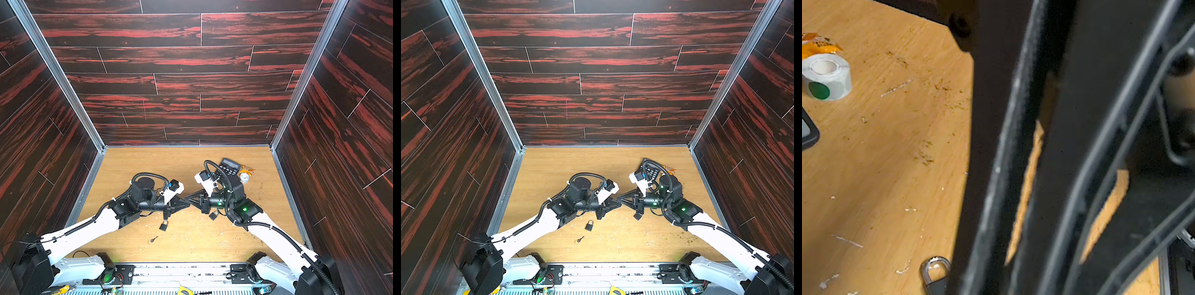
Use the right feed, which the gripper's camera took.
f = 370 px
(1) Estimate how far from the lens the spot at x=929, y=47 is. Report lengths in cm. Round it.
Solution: 58 centimetres
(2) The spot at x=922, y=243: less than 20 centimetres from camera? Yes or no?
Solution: no
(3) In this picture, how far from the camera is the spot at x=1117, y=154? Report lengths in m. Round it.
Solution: 0.06 metres
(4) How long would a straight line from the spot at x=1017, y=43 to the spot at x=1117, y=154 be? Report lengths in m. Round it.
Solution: 0.03 metres
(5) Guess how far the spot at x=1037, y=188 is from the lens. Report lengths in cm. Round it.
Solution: 6 centimetres
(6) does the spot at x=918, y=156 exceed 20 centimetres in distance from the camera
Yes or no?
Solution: yes
